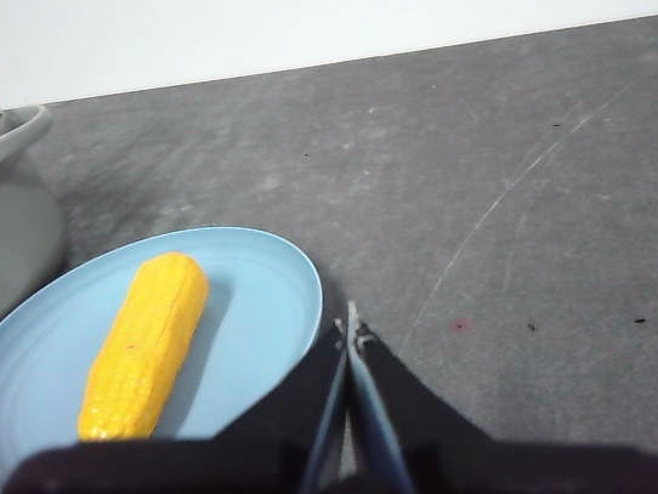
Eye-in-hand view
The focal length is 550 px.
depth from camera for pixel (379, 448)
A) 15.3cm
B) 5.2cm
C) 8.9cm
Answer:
C) 8.9cm
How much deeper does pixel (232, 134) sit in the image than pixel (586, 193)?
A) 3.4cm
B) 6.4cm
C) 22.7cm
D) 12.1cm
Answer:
C) 22.7cm
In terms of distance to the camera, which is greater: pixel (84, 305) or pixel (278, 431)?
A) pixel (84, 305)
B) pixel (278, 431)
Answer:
A) pixel (84, 305)
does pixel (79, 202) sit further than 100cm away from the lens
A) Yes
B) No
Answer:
B) No
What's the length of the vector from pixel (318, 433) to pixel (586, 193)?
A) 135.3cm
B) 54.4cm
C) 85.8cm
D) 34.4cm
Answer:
D) 34.4cm
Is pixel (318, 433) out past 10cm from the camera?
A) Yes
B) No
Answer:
B) No
